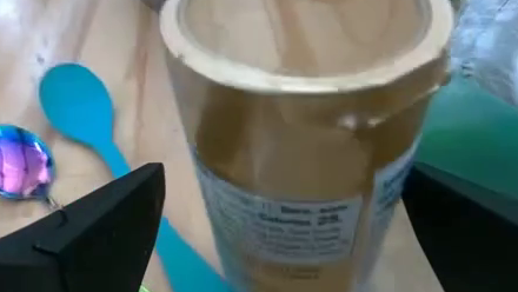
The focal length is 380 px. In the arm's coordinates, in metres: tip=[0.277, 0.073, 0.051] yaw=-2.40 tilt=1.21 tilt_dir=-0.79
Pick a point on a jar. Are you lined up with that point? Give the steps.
Jar: at (305, 121)
Spot straight below the gripper: (287, 271)
Error right in the image: about 0.004 m
Error up in the image: about -0.024 m, ignoring height (the point only appears above the landing spot because of the viewpoint)
Image right, in the arm's axes = (cos(yaw), sin(yaw)) = (cos(-2.40), sin(-2.40)) = (-0.737, -0.675)
Image up, in the arm's axes = (-sin(yaw), cos(yaw)) = (0.675, -0.737)
Move = error right * image right + error up * image up = 0.004 * (-0.737, -0.675) + (-0.024) * (0.675, -0.737) = (-0.019, 0.015) m
Goal = tip + move = (0.277, 0.073) + (-0.019, 0.015) = (0.258, 0.088) m
Distance to move = sqrt((-0.019)^2 + 0.015^2) = 0.024 m
Lined up (within 0.02 m)? 0.024 >= 0.02, so no
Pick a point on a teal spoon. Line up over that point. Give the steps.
Teal spoon: at (104, 138)
Spot straight below the gripper: (287, 271)
Error right in the image: about -0.089 m
Error up in the image: about 0.070 m
Image right, in the arm's axes = (cos(yaw), sin(yaw)) = (cos(-2.40), sin(-2.40)) = (-0.737, -0.675)
Image up, in the arm's axes = (-sin(yaw), cos(yaw)) = (0.675, -0.737)
Move = error right * image right + error up * image up = -0.089 * (-0.737, -0.675) + 0.070 * (0.675, -0.737) = (0.113, 0.008) m
Goal = tip + move = (0.277, 0.073) + (0.113, 0.008) = (0.390, 0.081) m
Distance to move = sqrt(0.113^2 + 0.008^2) = 0.113 m
Lined up already (within 0.02 m)? 0.113 >= 0.02, so no
